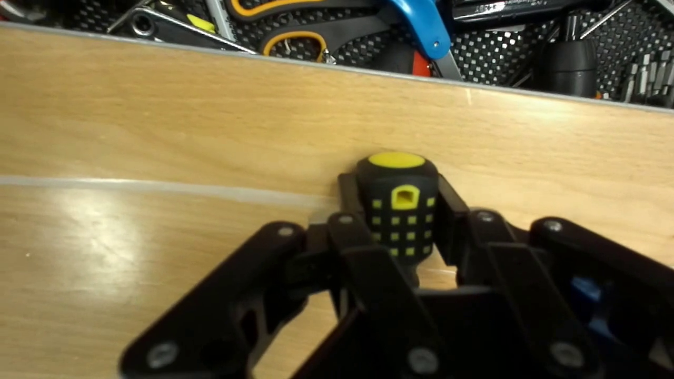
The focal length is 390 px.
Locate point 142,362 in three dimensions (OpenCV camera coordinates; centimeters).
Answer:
(-3.7, 3.2, 7.2)

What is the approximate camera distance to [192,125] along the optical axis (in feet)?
0.56

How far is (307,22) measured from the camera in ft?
0.95

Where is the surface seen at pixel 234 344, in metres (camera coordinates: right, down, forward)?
(-0.021, 0.031, 0.077)

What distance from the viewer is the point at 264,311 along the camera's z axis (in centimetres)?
10.0

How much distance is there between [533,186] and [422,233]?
0.237 ft

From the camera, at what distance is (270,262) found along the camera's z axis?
0.338ft

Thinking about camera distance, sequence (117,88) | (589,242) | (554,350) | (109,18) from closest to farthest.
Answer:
(554,350), (589,242), (117,88), (109,18)

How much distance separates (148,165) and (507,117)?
0.16 m

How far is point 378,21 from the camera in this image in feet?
0.94

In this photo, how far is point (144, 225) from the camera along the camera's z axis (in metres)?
0.18

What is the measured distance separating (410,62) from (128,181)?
0.20 metres

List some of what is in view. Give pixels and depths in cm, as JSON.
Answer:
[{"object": "stubby black-and-yellow screwdriver", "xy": [401, 210], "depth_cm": 14.3}]

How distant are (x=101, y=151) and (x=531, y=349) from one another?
0.18 m

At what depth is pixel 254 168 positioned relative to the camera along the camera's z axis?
0.18 m

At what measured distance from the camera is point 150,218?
18.2 cm

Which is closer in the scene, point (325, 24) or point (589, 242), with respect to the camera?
point (589, 242)

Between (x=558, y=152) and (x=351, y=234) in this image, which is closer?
(x=351, y=234)
